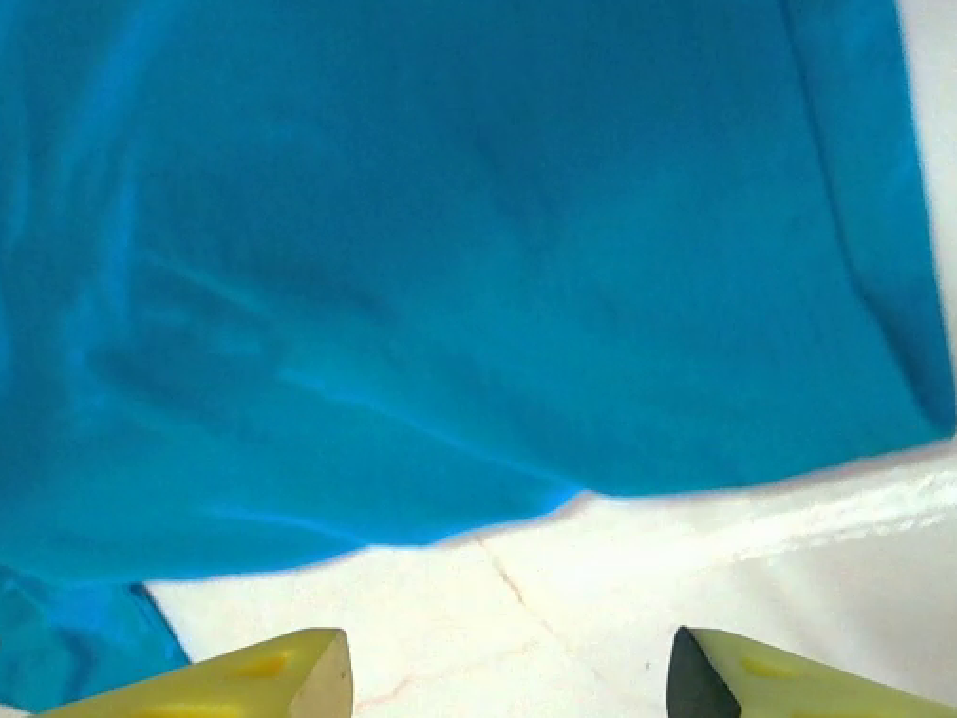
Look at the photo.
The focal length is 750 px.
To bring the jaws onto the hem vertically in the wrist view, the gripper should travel 3 cm up.
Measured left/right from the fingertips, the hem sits 9 cm to the right.
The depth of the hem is 18 cm.
